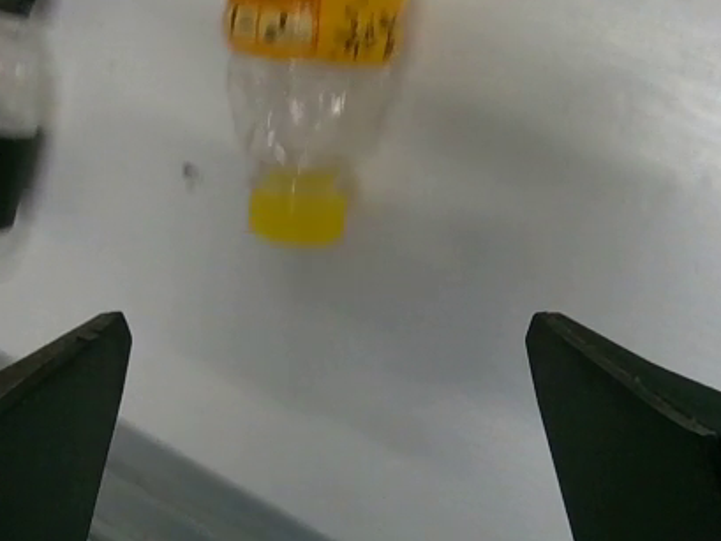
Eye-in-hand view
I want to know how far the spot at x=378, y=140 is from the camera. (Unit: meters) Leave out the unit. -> 0.239
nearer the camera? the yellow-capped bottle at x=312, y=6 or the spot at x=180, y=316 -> yellow-capped bottle at x=312, y=6
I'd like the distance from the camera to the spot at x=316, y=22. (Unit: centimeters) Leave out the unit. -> 18.2
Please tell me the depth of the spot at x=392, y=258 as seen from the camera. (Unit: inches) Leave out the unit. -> 9.7
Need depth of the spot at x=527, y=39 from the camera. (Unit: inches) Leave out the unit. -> 8.6
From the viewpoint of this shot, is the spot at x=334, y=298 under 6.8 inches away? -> no
